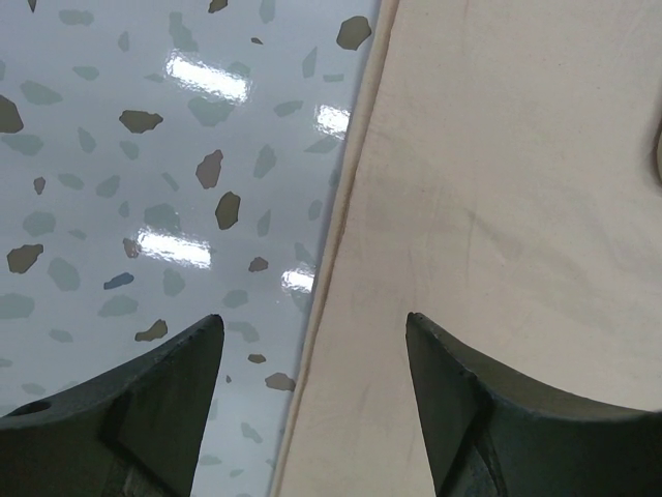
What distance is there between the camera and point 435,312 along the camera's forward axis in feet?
0.825

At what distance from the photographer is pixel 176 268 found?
0.219 meters

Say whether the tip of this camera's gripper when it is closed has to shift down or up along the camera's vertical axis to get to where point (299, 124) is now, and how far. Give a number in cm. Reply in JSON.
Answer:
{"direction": "up", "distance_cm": 9.1}

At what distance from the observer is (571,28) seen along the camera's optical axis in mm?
221

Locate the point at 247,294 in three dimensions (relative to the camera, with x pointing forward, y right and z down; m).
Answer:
(0.229, -0.051, 0.024)

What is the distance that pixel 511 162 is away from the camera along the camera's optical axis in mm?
235

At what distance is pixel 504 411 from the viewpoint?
6.7cm

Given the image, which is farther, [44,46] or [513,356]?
[513,356]

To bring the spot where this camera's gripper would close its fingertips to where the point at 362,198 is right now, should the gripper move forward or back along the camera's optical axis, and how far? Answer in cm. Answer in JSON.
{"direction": "forward", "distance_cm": 7.7}

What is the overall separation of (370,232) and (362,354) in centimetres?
7.7

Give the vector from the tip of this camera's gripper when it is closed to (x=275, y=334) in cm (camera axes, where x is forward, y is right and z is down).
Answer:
(9.0, -2.8, 2.4)

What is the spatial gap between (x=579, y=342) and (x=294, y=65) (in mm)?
255

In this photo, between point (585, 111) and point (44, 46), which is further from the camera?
point (585, 111)

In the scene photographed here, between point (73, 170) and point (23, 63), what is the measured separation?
0.050m

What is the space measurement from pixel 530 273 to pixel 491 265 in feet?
0.092

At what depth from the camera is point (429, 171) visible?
0.748ft

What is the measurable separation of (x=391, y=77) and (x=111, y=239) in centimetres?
17.0

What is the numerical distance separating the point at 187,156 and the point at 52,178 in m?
0.067

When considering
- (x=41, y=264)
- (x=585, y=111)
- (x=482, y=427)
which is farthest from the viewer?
(x=585, y=111)

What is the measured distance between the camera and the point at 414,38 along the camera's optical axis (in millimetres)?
209

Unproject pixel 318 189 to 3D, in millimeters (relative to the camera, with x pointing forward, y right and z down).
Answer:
(221, -11, -34)

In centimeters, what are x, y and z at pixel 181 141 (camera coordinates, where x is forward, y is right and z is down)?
(20.4, -7.9, -5.6)

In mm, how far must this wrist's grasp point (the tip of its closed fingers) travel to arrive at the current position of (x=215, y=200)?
101

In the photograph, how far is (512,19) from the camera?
21.5 cm

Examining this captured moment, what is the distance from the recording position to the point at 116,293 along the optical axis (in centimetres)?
21.7

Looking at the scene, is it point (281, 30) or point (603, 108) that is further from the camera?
point (603, 108)

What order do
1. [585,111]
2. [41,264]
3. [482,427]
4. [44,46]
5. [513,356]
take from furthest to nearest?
[513,356] → [585,111] → [41,264] → [44,46] → [482,427]
